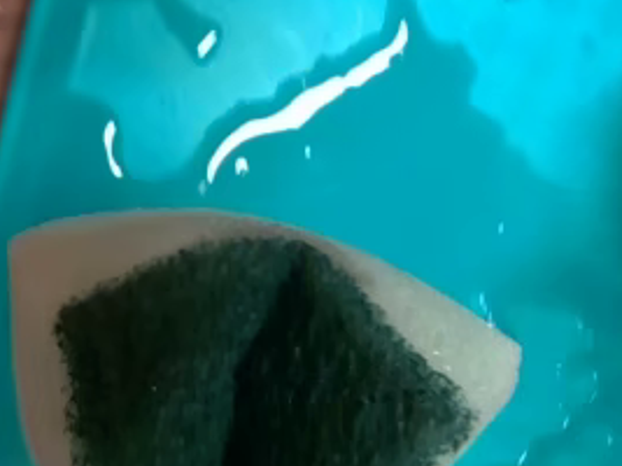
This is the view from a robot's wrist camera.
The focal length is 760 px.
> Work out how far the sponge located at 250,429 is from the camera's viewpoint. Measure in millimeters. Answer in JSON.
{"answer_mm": 72}
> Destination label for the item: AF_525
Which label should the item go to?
The item should go to label AF_525.
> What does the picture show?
A dark green, rough-textured pad on a pale beige piece is seen against a shiny, wet teal surface.
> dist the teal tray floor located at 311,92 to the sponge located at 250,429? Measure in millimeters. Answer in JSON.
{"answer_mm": 180}
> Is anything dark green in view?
Yes, there is a dark green, rough-textured pad.
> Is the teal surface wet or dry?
Wet, with shiny patches
